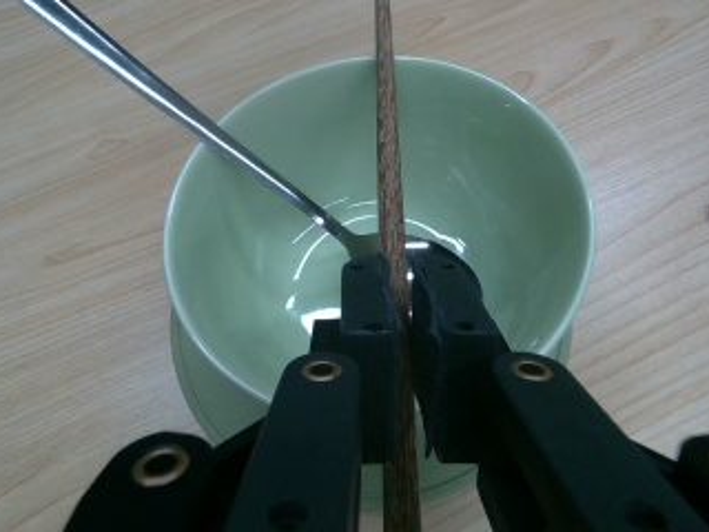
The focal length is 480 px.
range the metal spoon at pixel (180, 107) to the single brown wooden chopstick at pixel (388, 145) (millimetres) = 67
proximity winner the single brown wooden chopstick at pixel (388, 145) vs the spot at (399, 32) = single brown wooden chopstick at pixel (388, 145)
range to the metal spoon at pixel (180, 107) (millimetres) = 146
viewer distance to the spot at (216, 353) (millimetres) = 120
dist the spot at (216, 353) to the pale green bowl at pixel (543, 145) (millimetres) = 113
